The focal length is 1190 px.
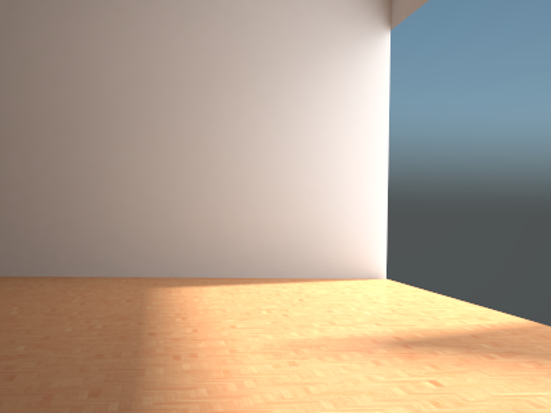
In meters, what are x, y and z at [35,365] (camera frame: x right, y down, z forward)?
(-1.32, 0.88, 6.74)

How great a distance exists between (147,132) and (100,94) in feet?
2.59

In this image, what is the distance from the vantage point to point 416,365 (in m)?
6.81

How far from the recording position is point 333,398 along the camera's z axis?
5550 millimetres

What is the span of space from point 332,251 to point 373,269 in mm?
629

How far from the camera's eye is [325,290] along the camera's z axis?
44.7ft

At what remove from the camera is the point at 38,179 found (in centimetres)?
1593

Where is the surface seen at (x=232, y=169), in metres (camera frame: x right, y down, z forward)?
(-0.58, -0.51, 16.18)

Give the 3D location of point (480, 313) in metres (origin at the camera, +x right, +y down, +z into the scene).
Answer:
(1.85, 0.97, 10.59)

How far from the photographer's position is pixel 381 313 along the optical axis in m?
10.5

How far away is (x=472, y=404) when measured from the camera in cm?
540

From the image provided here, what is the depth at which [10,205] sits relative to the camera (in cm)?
1591

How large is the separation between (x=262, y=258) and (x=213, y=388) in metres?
10.3

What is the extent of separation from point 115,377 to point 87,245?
9.88 metres

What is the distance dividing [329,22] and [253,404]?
11484 mm

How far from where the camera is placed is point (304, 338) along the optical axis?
8266 mm

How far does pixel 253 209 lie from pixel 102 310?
5879 mm

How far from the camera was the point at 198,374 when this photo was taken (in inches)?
251
